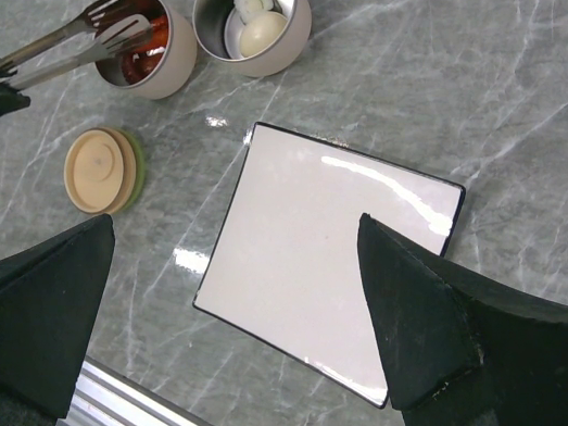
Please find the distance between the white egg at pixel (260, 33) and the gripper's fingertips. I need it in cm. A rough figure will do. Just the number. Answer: 34
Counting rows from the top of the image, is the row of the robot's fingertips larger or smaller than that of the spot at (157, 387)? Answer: Smaller
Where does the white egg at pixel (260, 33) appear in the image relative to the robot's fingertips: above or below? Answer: Above
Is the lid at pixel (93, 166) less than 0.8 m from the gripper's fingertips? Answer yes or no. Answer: Yes
